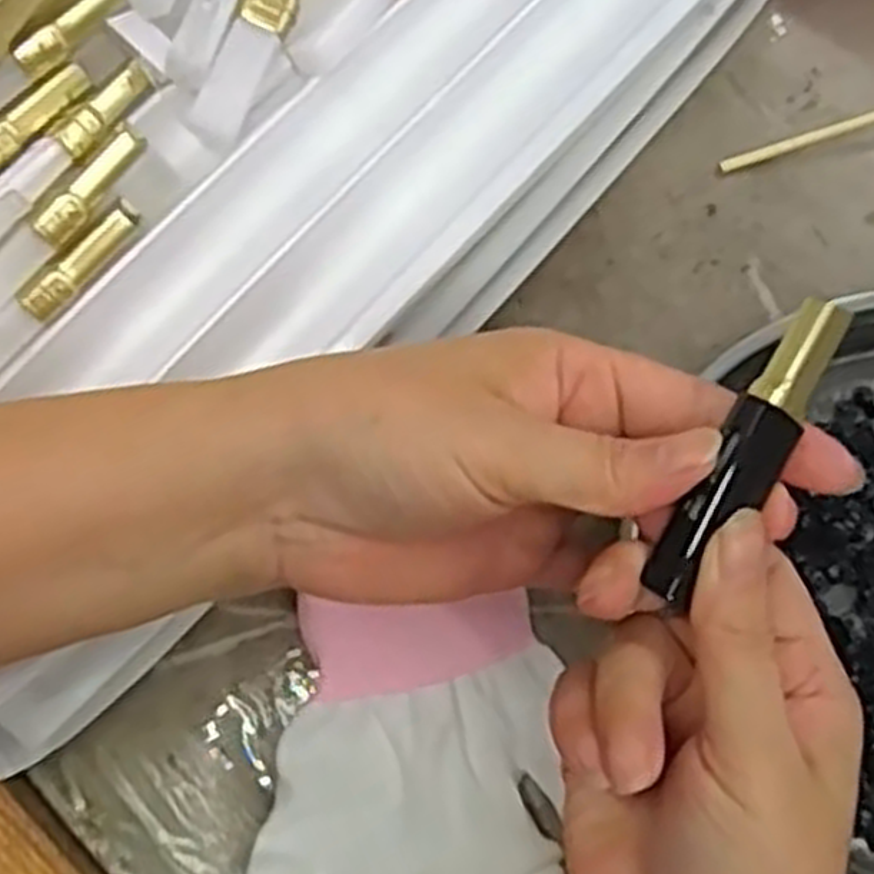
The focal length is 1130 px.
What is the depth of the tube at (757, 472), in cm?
27.3
